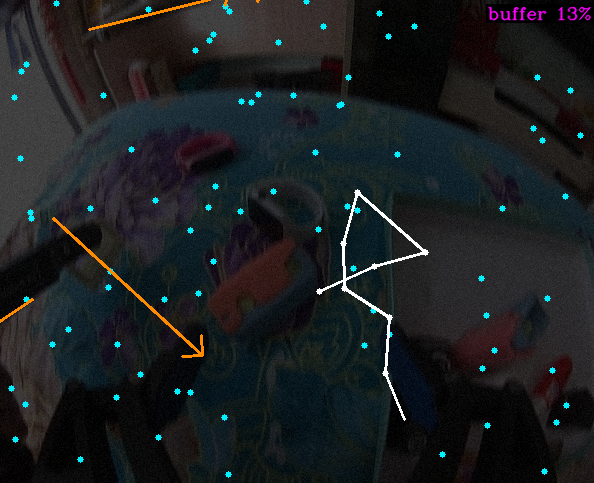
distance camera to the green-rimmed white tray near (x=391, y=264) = 134 millimetres
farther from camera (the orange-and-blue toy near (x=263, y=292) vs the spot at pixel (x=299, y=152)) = the spot at pixel (x=299, y=152)
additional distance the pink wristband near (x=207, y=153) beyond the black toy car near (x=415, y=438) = 124 millimetres
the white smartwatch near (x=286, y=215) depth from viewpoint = 160 millimetres
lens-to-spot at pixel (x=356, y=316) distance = 150 millimetres
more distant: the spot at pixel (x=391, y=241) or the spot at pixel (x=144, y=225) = the spot at pixel (x=144, y=225)
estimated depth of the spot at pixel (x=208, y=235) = 185 millimetres
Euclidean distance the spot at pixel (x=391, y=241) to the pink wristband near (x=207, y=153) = 178 millimetres
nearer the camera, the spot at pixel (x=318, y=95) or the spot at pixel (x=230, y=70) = the spot at pixel (x=318, y=95)
